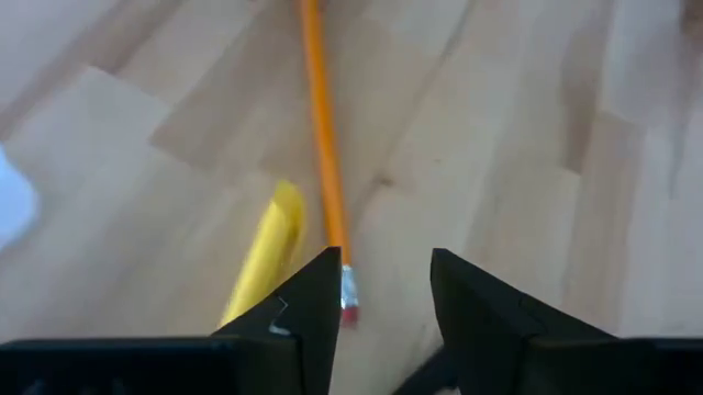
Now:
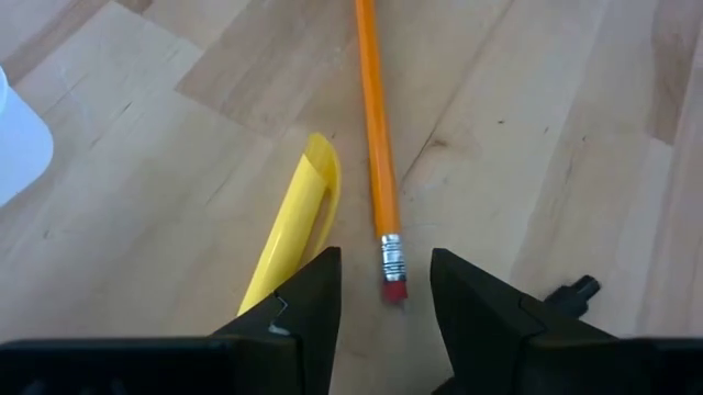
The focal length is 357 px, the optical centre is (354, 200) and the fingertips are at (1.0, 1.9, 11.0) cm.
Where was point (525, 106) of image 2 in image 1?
[457, 147]
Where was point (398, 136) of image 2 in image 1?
[347, 178]
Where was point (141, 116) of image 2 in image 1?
[117, 167]
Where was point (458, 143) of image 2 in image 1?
[401, 180]
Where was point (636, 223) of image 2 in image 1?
[550, 242]
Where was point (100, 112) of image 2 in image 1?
[78, 164]
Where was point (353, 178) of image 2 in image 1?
[310, 217]
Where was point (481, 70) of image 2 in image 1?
[419, 117]
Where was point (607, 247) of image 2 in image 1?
[527, 265]
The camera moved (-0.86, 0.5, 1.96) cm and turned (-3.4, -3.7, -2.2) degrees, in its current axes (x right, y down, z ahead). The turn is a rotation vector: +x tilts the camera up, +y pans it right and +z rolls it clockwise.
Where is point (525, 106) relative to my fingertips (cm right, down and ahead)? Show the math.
In image 1: (457, 147)
Lens distortion: small
With the camera's turn undone = (457, 147) rotated by (3.4, 3.7, 2.2) degrees = (486, 128)
Disparity in x = 486 − 525 = -39 px
Pixels from centre = 486 − 354 = 132 px
Depth = (focal length × move right − pixels from centre × move ahead) / disparity = (357 × (-0.86) − 132 × 1.96) / (-39) = (-307.02 − 258.72) / (-39) = -565.74 / (-39) = 14.5 cm
Right of the camera = (x − centre x) × depth / focal length = (525 − 354) × 14.5 / 357 = 6.9 cm
Down from the camera = (y − centre y) × depth / focal length = (106 − 200) × 14.5 / 357 = -3.8 cm
Offset = (right, down, depth) − fingertips = (6.9, -3.8, 14.5) − (1.0, 1.9, 11.0) = (5.9, -5.7, 3.5) cm
Would closing now pinch that exact spot? no
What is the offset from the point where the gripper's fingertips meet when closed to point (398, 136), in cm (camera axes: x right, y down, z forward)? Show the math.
In image 1: (347, 178)
Lens distortion: small
With the camera's turn undone = (347, 178) rotated by (3.4, 3.7, 2.2) degrees = (371, 157)
Disparity in x = 371 − 398 = -27 px
Pixels from centre = 371 − 354 = 17 px
Depth = (focal length × move right − pixels from centre × move ahead) / disparity = (357 × (-0.86) − 17 × 1.96) / (-27) = (-307.02 − 33.32) / (-27) = -340.34 / (-27) = 12.6 cm
Right of the camera = (x − centre x) × depth / focal length = (398 − 354) × 12.6 / 357 = 1.6 cm
Down from the camera = (y − centre y) × depth / focal length = (136 − 200) × 12.6 / 357 = -2.3 cm
Offset = (right, down, depth) − fingertips = (1.6, -2.3, 12.6) − (1.0, 1.9, 11.0) = (0.6, -4.2, 1.6) cm
Would closing now pinch that exact spot? no
